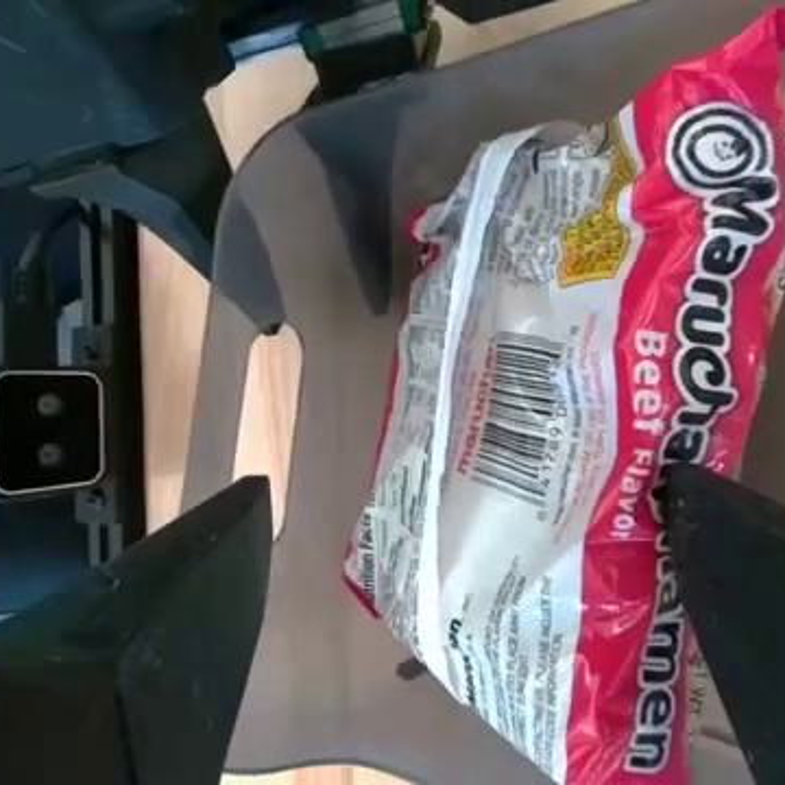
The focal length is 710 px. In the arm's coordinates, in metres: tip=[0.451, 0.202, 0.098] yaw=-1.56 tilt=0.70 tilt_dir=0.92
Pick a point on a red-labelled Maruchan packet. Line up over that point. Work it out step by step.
Red-labelled Maruchan packet: pixel (594, 304)
Where the gripper would land: (497, 507)
Gap right in the image ≈ 0.016 m
Gap up in the image ≈ 0.033 m
Image right, in the arm's axes = (cos(yaw), sin(yaw)) = (cos(-1.56), sin(-1.56)) = (0.011, -1.000)
Image up, in the arm's axes = (-sin(yaw), cos(yaw)) = (1.000, 0.011)
Move = gap right · image right + gap up · image up = 0.016 · (0.011, -1.000) + 0.033 · (1.000, 0.011) = (0.033, -0.016) m
New position = tip + move = (0.451, 0.202) + (0.033, -0.016) = (0.484, 0.186) m
Distance to move = √(0.033² + (-0.016)²) = 0.037 m
Lined up already (within 0.02 m)? 0.037 ≥ 0.02, so no
